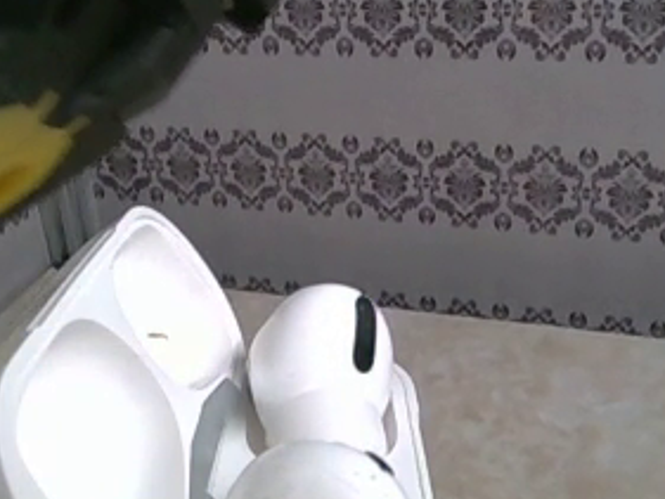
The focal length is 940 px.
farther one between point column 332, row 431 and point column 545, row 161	Point column 545, row 161.
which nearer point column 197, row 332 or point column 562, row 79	Point column 197, row 332.
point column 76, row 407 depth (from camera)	6.9cm.
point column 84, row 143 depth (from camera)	11.7cm.
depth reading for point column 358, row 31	68.1cm.
